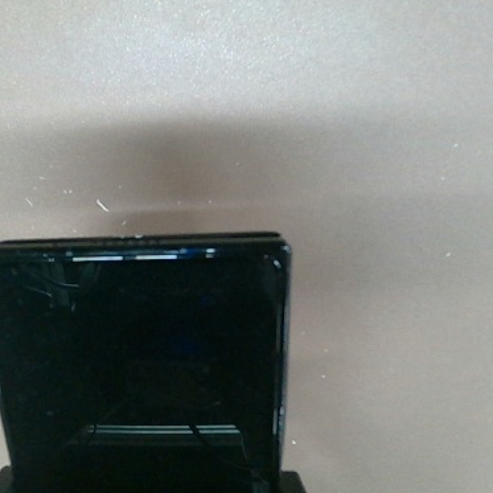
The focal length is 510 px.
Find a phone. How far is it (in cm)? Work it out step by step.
Location: (136, 348)
Edges: (5, 427), (282, 423)
Apparent size = sqrt((282 - 5)^2 + (427 - 423)^2) = 277 px
Actual size ≈ 7.0 cm
Distance = focal length * actual size / apparent size = 510 * 7.0 / 277 = 12.9 cm
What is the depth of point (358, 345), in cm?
22.2
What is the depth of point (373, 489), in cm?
25.2
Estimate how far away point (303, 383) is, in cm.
23.0
